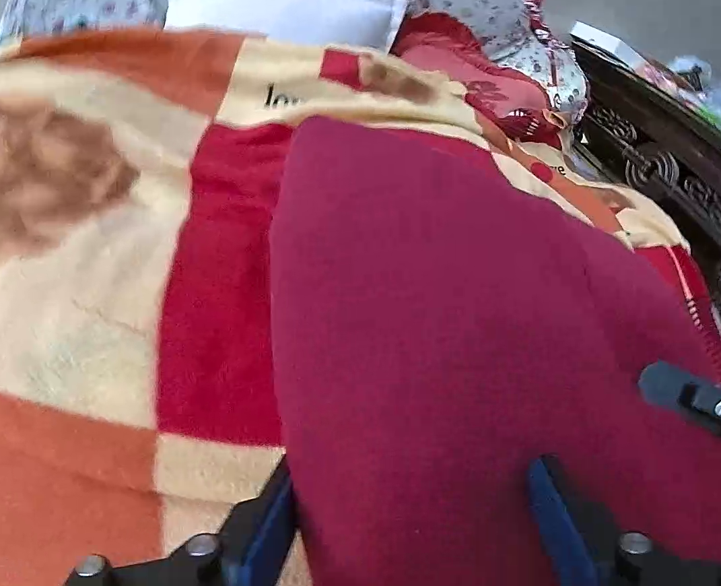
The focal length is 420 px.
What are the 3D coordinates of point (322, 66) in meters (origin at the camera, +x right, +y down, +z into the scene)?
(-0.043, -0.219, 0.356)

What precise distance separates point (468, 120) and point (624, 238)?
0.23 m

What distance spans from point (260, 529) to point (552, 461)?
0.08 m

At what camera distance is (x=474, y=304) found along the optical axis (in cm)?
13.1

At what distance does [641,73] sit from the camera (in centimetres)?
93.8

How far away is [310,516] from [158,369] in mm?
75

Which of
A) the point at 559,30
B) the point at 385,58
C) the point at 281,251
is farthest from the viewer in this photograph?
the point at 559,30

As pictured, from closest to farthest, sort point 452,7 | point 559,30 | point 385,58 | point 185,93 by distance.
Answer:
point 185,93, point 385,58, point 452,7, point 559,30

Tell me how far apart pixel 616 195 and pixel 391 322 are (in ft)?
2.05

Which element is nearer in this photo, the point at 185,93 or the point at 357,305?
the point at 357,305

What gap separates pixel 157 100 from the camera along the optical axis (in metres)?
0.29

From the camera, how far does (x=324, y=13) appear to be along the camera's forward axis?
56.6 cm

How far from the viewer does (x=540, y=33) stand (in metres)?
0.79

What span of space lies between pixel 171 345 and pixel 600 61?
1.35 metres

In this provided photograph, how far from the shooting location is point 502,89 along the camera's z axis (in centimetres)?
69.9

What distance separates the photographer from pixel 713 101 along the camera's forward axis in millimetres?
938

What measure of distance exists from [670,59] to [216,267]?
1831mm

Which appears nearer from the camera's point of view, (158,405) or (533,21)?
(158,405)

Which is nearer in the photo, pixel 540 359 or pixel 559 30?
pixel 540 359

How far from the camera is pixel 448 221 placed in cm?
15.4

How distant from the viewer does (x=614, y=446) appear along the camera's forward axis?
0.11 metres

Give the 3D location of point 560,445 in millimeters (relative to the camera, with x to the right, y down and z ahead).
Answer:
(61, 46, 109)

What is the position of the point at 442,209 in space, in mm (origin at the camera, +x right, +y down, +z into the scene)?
(31, -33, 158)
